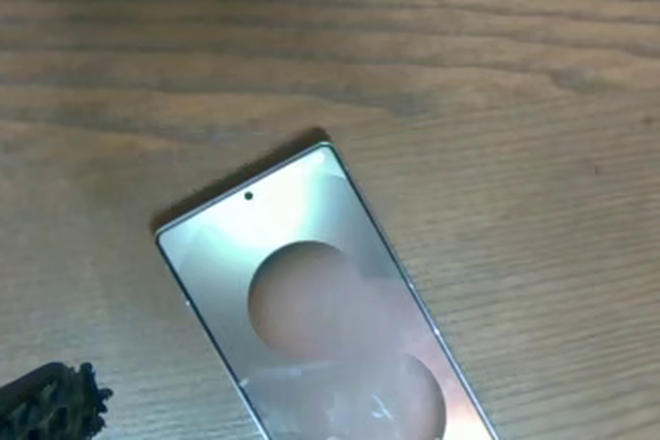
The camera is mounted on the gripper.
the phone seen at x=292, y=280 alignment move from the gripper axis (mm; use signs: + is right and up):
(-43, -77)
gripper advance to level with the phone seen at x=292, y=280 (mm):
139
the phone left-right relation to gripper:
left
